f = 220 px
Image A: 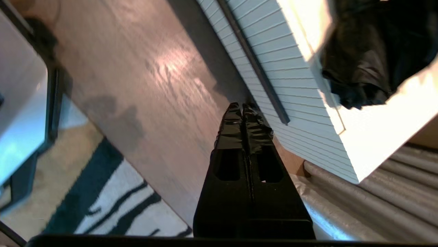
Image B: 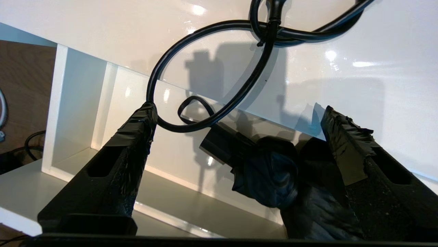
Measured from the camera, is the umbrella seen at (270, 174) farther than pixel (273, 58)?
yes
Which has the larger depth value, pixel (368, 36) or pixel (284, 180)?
pixel (284, 180)
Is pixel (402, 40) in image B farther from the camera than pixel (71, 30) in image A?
no
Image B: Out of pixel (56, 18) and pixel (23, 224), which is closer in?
pixel (56, 18)
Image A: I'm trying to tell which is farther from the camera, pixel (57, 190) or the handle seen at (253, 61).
pixel (57, 190)
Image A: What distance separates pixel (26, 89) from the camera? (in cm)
around 39.9 centimetres
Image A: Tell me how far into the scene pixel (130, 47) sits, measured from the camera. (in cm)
around 66.0 centimetres
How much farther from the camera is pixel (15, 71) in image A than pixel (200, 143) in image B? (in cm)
10.4 centimetres
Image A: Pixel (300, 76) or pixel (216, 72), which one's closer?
pixel (300, 76)
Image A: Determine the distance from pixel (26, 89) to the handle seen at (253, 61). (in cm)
around 45.2 centimetres
